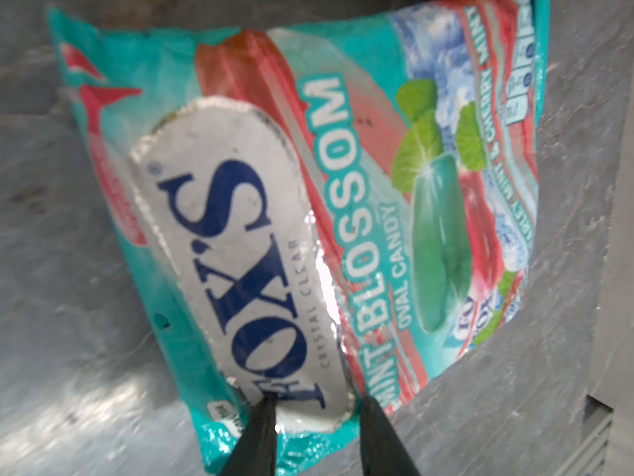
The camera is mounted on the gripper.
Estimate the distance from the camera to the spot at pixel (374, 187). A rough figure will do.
The z-distance from the camera to the spot at pixel (374, 187) is 7 cm.

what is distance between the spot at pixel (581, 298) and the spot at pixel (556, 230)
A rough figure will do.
The vector from the spot at pixel (581, 298) to the spot at pixel (556, 230) has a length of 8 cm.

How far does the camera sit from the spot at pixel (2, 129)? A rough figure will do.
Judging by eye, the spot at pixel (2, 129) is 7 cm from the camera.

